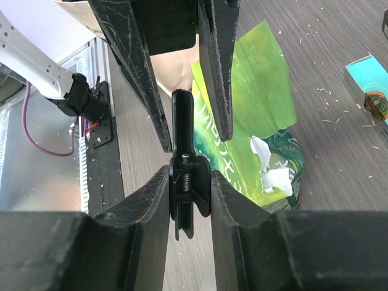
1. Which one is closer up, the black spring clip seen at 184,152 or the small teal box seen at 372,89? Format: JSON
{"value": "black spring clip"}
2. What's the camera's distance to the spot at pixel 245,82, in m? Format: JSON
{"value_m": 0.289}
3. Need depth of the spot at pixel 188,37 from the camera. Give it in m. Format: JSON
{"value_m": 0.176}
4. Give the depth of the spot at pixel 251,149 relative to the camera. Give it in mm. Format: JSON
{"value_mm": 251}
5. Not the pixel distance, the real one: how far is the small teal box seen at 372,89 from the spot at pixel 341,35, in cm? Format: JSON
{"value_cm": 15.6}
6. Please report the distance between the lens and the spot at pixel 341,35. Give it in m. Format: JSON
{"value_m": 0.444}
